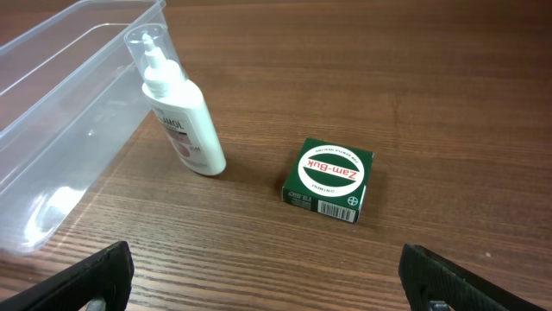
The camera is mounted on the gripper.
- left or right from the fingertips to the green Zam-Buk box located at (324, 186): right
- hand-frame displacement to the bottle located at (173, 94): left 0.076m, up 0.025m, forward 0.138m
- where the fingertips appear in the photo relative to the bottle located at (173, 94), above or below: below
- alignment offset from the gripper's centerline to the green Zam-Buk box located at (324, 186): right 0.042m, down 0.050m
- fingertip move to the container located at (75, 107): left 0.180m, up 0.006m, forward 0.172m
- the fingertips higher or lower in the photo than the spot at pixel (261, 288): higher
